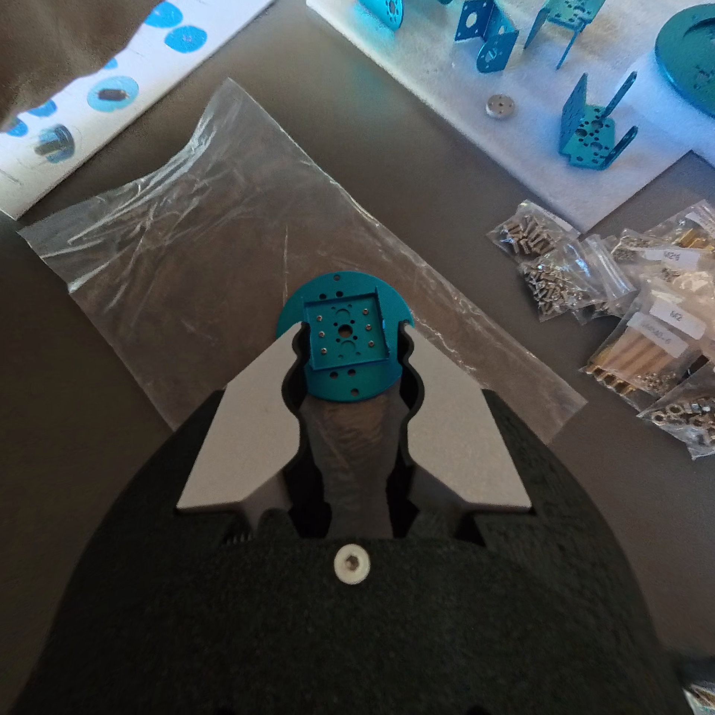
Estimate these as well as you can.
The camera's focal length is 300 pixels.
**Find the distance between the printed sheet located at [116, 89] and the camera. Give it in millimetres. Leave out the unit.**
238

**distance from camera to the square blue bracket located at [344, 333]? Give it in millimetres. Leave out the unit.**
175

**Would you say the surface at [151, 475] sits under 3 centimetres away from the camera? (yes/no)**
no

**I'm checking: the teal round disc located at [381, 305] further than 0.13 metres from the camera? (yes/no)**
yes

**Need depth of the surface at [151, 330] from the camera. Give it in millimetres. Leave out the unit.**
179

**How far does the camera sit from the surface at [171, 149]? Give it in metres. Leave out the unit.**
0.220

